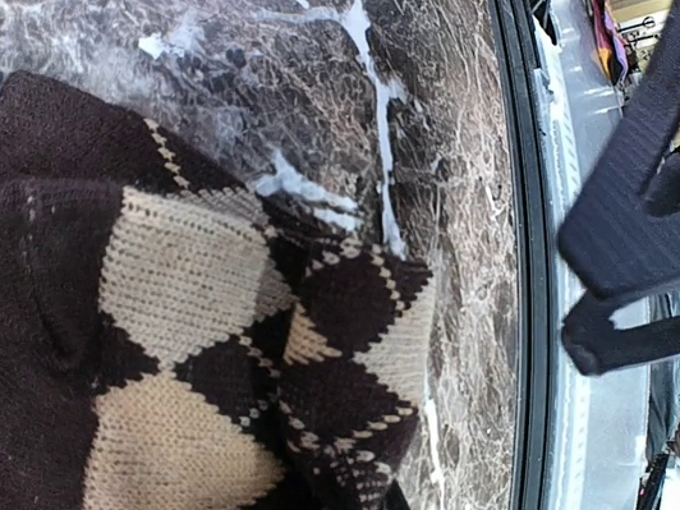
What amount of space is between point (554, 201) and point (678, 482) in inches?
33.29

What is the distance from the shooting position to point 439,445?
0.14 m

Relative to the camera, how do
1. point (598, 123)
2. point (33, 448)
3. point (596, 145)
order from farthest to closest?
1. point (598, 123)
2. point (596, 145)
3. point (33, 448)

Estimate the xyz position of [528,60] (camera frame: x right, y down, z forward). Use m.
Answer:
(0.128, -0.134, 0.262)

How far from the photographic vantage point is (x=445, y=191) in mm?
160

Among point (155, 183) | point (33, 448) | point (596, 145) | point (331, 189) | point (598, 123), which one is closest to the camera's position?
point (33, 448)

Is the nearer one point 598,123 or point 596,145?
point 596,145

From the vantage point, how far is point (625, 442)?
37.7cm

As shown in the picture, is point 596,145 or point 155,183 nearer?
point 155,183

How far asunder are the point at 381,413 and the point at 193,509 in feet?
0.13

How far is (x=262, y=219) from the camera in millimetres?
86

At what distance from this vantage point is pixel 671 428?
0.73 metres

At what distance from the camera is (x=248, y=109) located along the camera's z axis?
0.335 feet

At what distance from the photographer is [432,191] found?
0.15 metres

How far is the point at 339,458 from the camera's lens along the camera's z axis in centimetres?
7.5

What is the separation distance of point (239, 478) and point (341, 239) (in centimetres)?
6.7

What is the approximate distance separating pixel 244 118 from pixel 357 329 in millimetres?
58

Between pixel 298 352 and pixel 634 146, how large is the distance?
73 mm

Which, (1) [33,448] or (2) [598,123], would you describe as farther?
(2) [598,123]

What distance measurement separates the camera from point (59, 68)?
7.0 centimetres

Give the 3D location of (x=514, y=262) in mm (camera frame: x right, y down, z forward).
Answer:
(83, 3, 197)

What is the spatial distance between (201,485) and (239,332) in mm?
29

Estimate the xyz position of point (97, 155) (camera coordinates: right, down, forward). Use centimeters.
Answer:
(-4.2, -1.7, 6.7)
